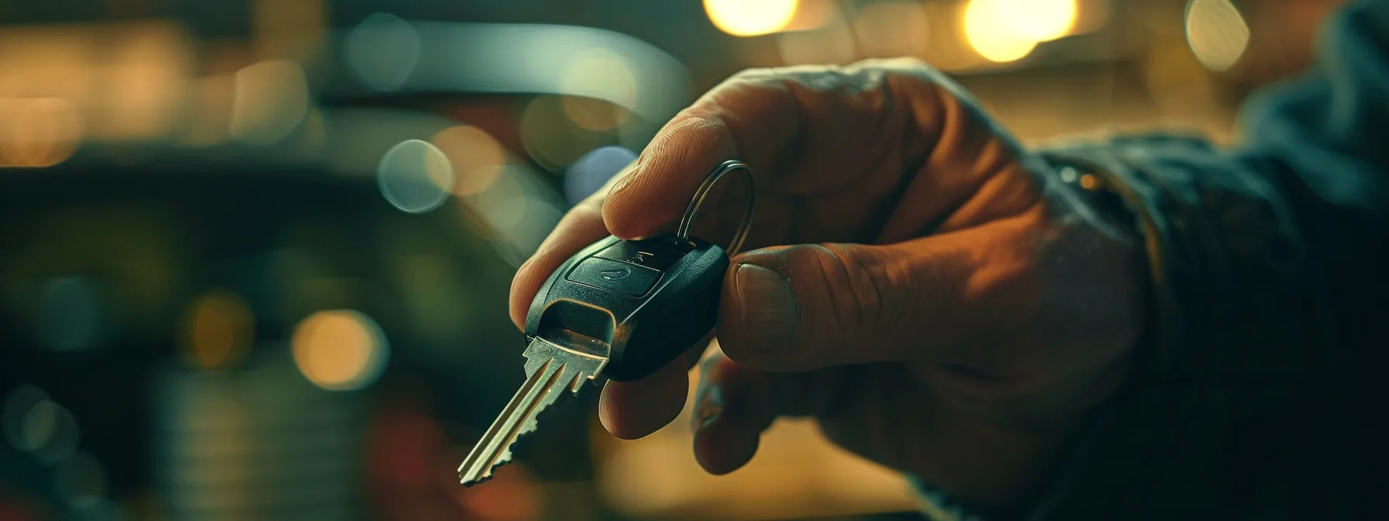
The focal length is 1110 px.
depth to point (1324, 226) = 337 millimeters
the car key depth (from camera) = 206 millimeters
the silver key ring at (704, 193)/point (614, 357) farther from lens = The silver key ring at (704, 193)
